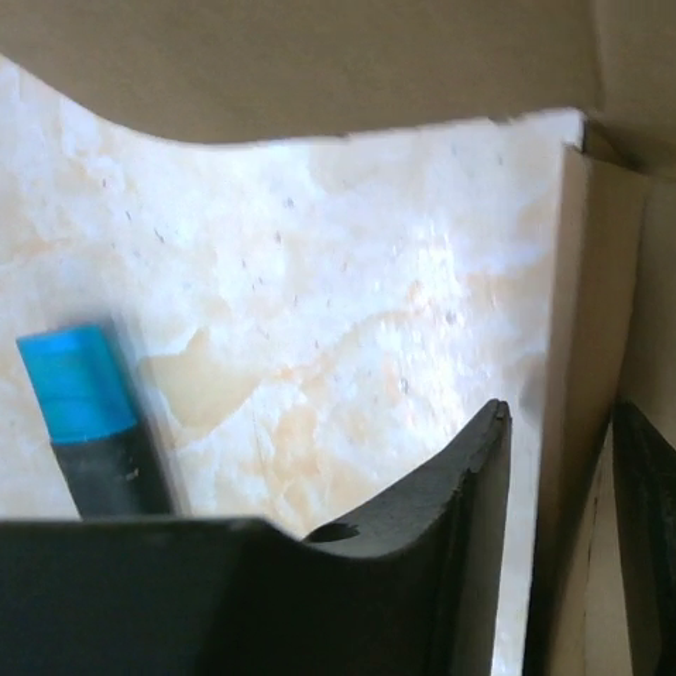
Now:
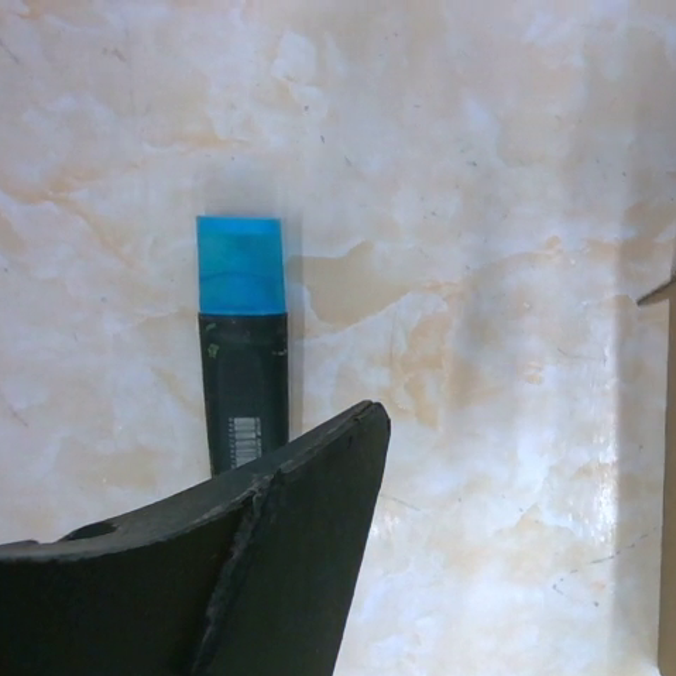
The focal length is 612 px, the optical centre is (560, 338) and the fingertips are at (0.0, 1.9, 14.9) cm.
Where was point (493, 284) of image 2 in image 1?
[352, 361]
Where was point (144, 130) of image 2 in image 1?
out of view
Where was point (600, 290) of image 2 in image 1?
[502, 349]
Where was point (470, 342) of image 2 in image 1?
[344, 439]
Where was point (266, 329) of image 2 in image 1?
[105, 452]
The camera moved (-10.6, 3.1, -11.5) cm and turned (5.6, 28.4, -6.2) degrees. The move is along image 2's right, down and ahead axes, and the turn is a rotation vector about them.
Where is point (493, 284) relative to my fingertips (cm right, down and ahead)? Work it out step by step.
Match in image 1: (352, 361)
Lens distortion: small
With the camera's turn undone = (352, 361) rotated by (-5.6, -28.4, 6.2) degrees = (-110, 391)
Parallax in x = -110 − 493 = -603 px
Pixels from centre = -110 − 560 = -670 px
Depth = (focal length × move right − pixels from centre × move ahead) / parallax = (612 × (-10.6) − (-670) × (-11.5)) / (-603) = (-6487.2 − 7705) / (-603) = -14192.2 / (-603) = 23.5 cm
Right of the camera = (x − centre x) × depth / focal length = (493 − 560) × 23.5 / 612 = -2.6 cm
Down from the camera = (y − centre y) × depth / focal length = (284 − 338) × 23.5 / 612 = -2.1 cm
From the fingertips = (right, down, depth) − fingertips = (-2.6, -2.1, 23.5) − (0.0, 1.9, 14.9) = (-2.6, -4.0, 8.6) cm
Between the fingers? no
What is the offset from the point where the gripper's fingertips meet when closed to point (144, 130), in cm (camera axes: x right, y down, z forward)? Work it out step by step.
Match in image 1: out of view, so can't triangulate
Estimated depth ≈ 19.9 cm
Right of the camera ≈ -13.7 cm
Down from the camera ≈ -6.9 cm
From the fingertips = (right, down, depth) − fingertips = (-13.7, -6.9, 19.9) − (0.0, 1.9, 14.9) = (-13.7, -8.8, 5.0) cm
Between the fingers? no
